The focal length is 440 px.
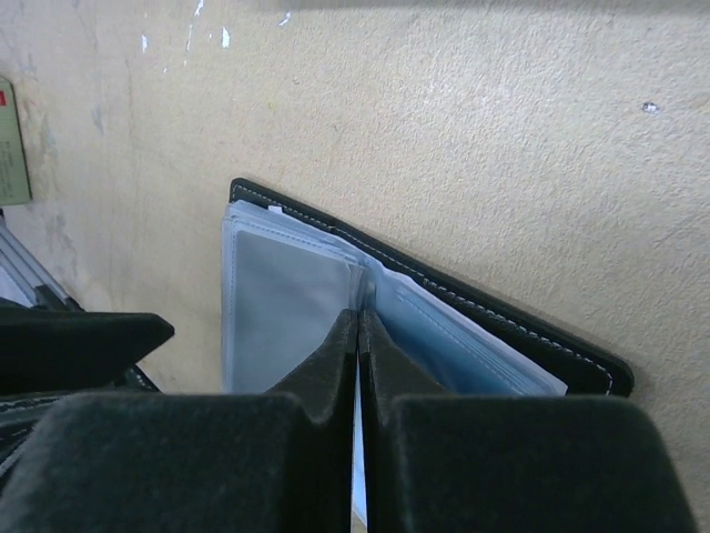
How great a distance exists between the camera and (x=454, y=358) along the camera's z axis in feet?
0.396

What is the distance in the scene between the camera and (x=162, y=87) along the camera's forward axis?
0.212 meters

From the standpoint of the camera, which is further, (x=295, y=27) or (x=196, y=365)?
(x=196, y=365)

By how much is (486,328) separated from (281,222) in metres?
0.084

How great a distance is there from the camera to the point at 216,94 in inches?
7.21

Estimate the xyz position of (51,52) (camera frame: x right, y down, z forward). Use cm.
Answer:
(-21.5, -15.2, 29.8)

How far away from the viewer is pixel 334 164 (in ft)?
0.488

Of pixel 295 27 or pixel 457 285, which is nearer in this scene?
pixel 457 285

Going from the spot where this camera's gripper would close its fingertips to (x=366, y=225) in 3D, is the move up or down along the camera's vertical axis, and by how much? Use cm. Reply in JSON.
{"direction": "up", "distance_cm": 3.1}

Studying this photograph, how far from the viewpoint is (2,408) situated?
128 mm

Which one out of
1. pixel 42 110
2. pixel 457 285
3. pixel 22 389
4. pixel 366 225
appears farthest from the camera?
pixel 42 110

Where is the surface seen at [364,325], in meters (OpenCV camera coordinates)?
(0.001, 0.015, 0.126)

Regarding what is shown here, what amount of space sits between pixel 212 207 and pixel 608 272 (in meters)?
0.169

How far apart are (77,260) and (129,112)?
19.2cm

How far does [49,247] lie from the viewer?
42.6 centimetres

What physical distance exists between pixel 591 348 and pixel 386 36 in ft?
0.330

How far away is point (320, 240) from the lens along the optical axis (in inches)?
5.99

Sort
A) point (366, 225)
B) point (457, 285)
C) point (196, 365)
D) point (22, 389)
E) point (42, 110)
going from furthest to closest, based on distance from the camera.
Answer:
point (42, 110) > point (196, 365) > point (22, 389) > point (366, 225) > point (457, 285)

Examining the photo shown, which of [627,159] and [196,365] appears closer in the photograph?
[627,159]

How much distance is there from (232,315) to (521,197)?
0.125 metres

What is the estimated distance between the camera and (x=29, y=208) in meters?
0.439

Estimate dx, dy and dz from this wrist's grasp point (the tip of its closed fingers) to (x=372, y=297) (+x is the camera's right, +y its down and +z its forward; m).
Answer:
(0.004, -0.008, -0.007)

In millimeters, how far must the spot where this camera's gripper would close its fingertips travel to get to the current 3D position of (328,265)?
21

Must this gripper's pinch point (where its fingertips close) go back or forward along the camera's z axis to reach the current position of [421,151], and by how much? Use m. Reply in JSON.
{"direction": "back", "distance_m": 0.024}

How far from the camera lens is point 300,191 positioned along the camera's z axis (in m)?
0.163

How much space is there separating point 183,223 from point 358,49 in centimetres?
14.2

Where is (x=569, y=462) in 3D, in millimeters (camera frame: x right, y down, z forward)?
(15, 14, 31)
